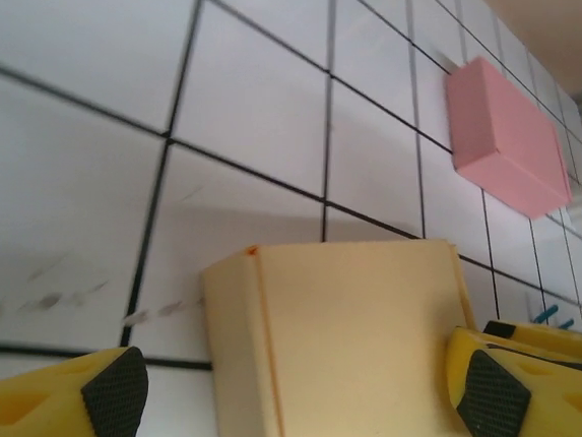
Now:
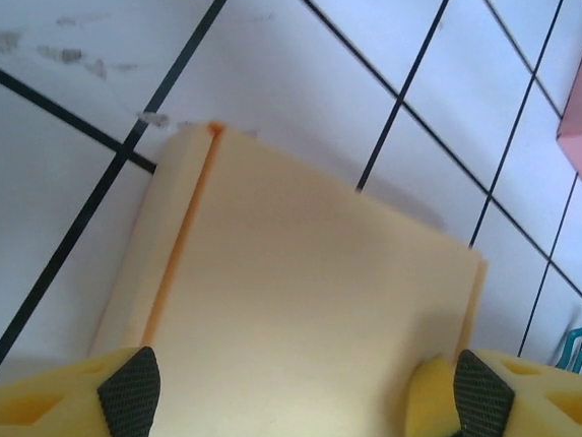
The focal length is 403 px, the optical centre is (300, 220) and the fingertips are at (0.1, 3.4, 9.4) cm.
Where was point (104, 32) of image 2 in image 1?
[69, 267]
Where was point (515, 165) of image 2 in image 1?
[434, 196]
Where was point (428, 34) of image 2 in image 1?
[327, 140]
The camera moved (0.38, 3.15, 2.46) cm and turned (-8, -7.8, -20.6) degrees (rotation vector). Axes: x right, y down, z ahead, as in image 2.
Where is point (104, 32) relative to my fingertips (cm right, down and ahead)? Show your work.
In image 1: (69, 267)
Lens distortion: small
Without the rotation = (69, 267) rotated by (8, 7.8, 20.6) degrees = (143, 141)
Shift in y = 141 - 32 = 109 px
Pixels from centre = 141 - 220 = -79 px
Depth = (focal length * move down - pixels from centre * move ahead) / shift = (403 * 3.15 - (-79) * 2.46) / 109 = (1269.45 - (-194.34)) / 109 = 1463.79 / 109 = 13.4 cm
Right of the camera ≈ -6.6 cm
Down from the camera ≈ -6.4 cm
From the fingertips = (right, down, depth) - fingertips = (-6.6, -6.4, 13.4) - (0.1, 3.4, 9.4) = (-6.7, -9.8, 4.0) cm
Between the fingers? no
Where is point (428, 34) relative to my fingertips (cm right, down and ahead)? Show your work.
In image 1: (327, 140)
Lens distortion: small
Without the rotation = (327, 140) rotated by (8, 7.8, 20.6) degrees = (423, 104)
Shift in y = 104 - 34 = 70 px
Pixels from centre = 104 - 220 = -116 px
Depth = (focal length * move down - pixels from centre * move ahead) / shift = (403 * 3.15 - (-116) * 2.46) / 70 = (1269.45 - (-285.36)) / 70 = 1554.81 / 70 = 22.2 cm
Right of the camera = (x - centre x) * depth / focal length = (428 - 300) * 22.2 / 403 = 7.1 cm
Down from the camera = (y - centre y) * depth / focal length = (34 - 220) * 22.2 / 403 = -10.2 cm
From the fingertips = (right, down, depth) - fingertips = (7.1, -10.2, 22.2) - (0.1, 3.4, 9.4) = (7.0, -13.6, 12.8) cm
Between the fingers? no
